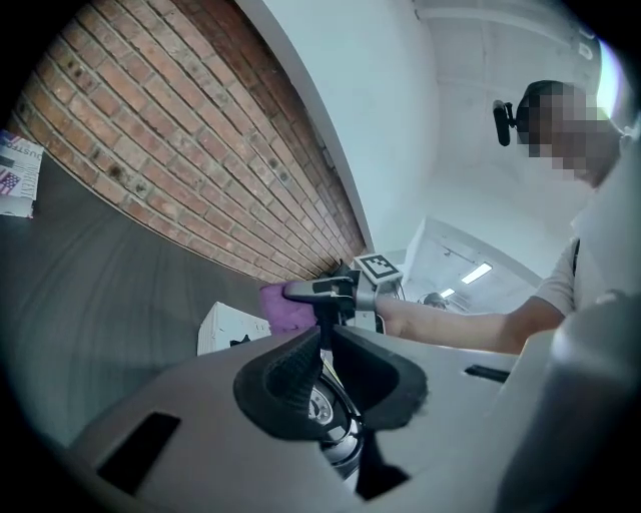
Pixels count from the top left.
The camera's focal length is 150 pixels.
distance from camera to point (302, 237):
830mm
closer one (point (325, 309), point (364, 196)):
Point (325, 309)
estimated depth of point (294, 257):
850mm
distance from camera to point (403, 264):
1613mm
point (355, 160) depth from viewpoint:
626mm
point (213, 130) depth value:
330mm
